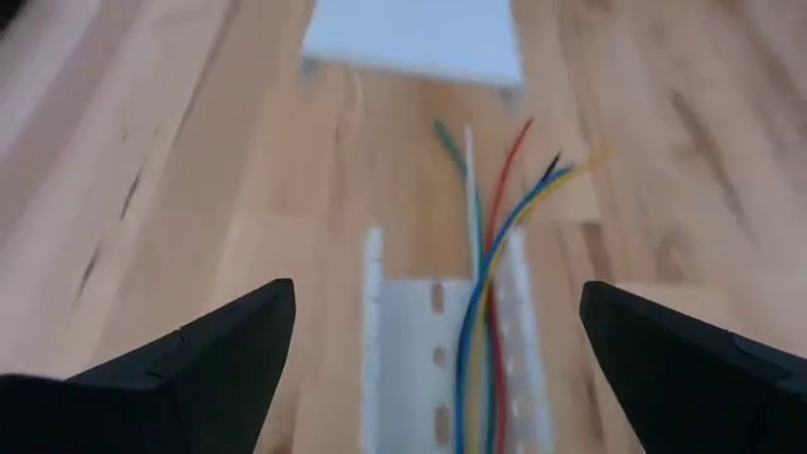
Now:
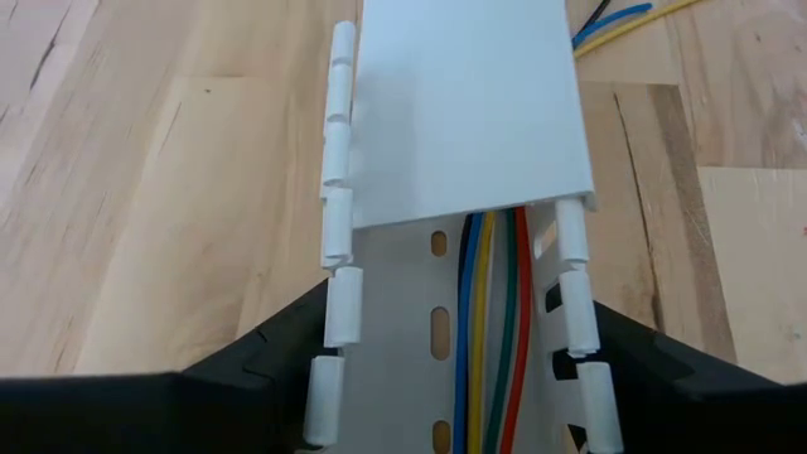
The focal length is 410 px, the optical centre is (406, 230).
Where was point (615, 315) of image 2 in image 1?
on the gripper
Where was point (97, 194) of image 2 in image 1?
hidden
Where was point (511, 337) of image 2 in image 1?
[491, 431]
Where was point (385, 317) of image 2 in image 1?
[410, 420]
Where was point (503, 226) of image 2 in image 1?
[483, 355]
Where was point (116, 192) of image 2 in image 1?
hidden
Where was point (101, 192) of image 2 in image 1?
hidden
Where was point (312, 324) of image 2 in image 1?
on the gripper
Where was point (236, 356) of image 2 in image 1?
on the gripper
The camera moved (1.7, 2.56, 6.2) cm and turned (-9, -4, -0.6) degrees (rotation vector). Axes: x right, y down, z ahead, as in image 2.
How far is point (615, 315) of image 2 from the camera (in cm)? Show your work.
Match in image 1: it moves with the camera, so can't triangulate
Estimated depth ~ 8.2 cm
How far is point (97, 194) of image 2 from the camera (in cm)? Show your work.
Match in image 1: hidden, so can't triangulate
Estimated depth ~ 11.6 cm
